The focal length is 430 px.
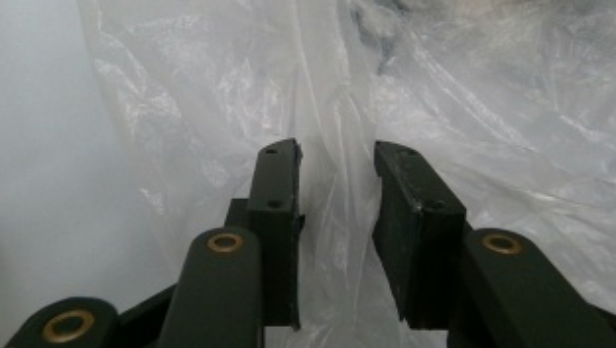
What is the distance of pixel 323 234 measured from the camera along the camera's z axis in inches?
3.76

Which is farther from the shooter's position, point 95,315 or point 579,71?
point 579,71

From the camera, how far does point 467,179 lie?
0.354 feet

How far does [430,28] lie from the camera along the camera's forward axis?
5.53 inches

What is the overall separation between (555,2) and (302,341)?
150 mm

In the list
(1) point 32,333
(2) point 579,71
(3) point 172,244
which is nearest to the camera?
(1) point 32,333

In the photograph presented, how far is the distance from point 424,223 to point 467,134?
5.5 cm

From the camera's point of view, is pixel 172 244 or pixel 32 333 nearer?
pixel 32 333

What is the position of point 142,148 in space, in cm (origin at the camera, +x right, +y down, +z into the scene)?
(-4.2, -0.6, 10.5)

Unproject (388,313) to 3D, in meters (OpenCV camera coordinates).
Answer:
(0.017, 0.029, 0.090)

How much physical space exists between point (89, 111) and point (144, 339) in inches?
3.22

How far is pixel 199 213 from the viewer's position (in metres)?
0.098

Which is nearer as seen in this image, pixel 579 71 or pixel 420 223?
pixel 420 223

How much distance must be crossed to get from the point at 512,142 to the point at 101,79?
116 millimetres

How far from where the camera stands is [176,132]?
0.352 ft

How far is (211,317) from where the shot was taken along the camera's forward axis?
51 millimetres

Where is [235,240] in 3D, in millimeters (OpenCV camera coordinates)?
(-12, 11, 68)

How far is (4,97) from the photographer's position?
121mm

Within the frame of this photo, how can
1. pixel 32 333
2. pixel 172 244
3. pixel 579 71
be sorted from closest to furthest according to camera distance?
pixel 32 333 → pixel 172 244 → pixel 579 71

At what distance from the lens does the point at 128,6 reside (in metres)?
0.135

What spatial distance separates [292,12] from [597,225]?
3.95 inches

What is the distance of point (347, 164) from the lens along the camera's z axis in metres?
0.100
